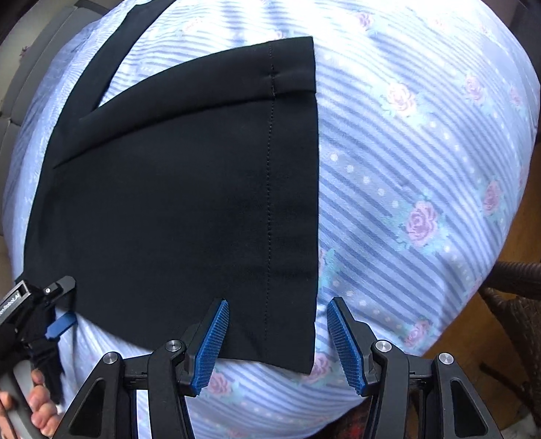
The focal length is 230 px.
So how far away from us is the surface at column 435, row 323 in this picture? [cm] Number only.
9
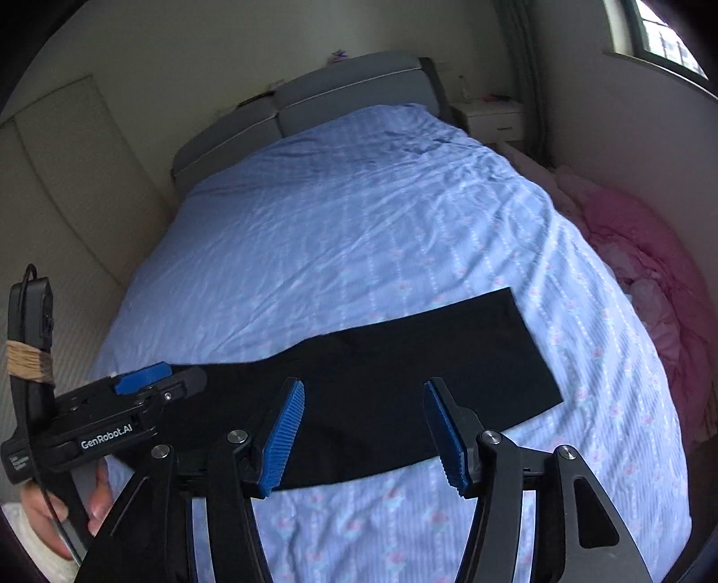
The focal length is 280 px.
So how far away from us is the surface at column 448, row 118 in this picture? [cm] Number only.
124
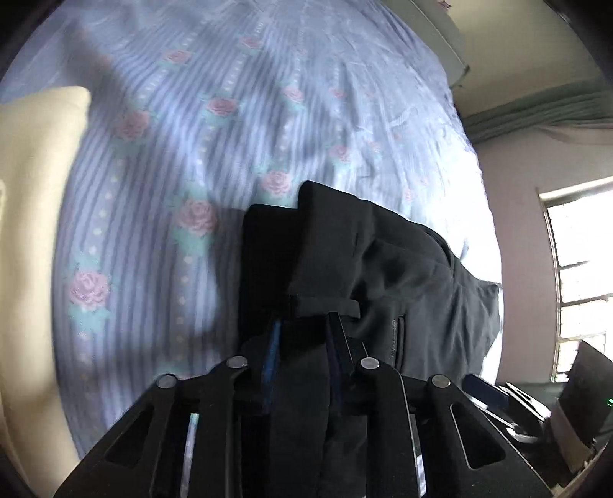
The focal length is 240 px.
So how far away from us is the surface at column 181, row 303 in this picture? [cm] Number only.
10
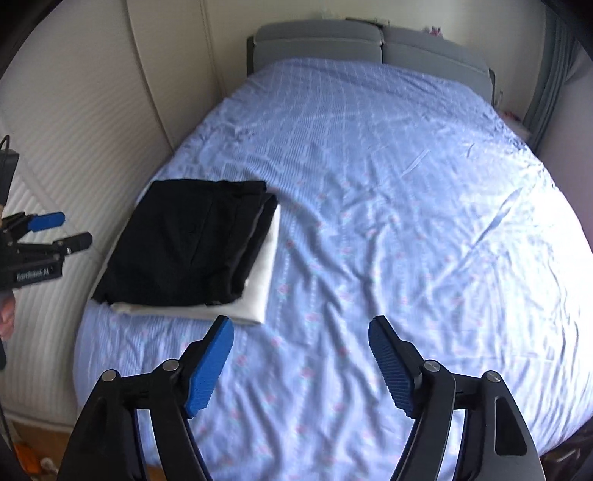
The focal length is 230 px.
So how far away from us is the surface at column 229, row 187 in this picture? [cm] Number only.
41
